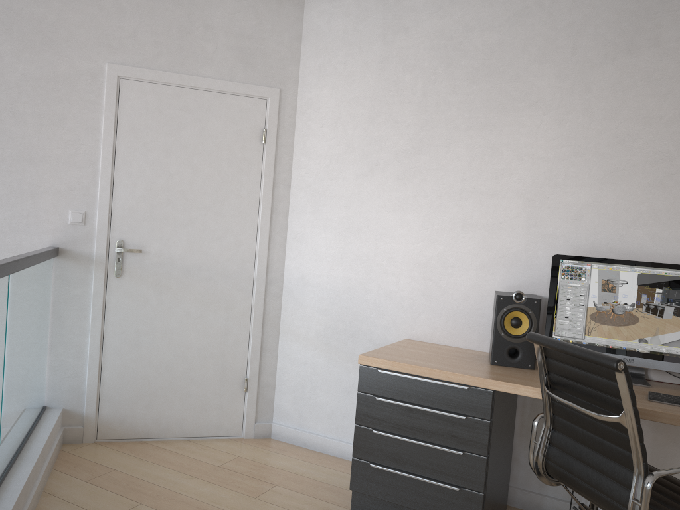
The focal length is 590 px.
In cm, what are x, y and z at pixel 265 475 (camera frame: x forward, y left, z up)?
(309, 39, -116)

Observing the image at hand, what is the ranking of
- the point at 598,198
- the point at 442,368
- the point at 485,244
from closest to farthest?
the point at 442,368 → the point at 598,198 → the point at 485,244

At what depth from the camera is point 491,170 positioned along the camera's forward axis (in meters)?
3.03

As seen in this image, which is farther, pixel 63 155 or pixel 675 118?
pixel 63 155

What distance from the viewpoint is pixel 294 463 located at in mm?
3279

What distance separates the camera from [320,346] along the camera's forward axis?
11.5 ft

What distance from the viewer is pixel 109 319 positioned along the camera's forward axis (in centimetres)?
334

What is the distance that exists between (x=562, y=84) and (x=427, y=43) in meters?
0.76

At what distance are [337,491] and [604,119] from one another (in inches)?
87.9

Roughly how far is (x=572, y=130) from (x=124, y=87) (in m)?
2.39

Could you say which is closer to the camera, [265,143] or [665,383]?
[665,383]

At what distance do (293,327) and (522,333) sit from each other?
143 centimetres

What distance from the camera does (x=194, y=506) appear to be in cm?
270

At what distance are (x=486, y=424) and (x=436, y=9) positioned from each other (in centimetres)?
215

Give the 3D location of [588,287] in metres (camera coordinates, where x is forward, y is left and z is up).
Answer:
(2.66, -1.12, -0.15)

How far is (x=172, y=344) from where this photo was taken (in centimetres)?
345

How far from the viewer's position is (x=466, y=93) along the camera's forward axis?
3.09 m

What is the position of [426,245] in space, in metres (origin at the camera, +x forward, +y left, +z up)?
(3.19, -0.47, 0.05)

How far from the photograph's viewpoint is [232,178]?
11.5ft

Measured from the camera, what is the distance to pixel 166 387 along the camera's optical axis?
11.3ft

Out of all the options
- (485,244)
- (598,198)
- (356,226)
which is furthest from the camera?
(356,226)

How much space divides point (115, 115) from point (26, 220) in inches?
29.2

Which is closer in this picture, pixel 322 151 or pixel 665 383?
pixel 665 383
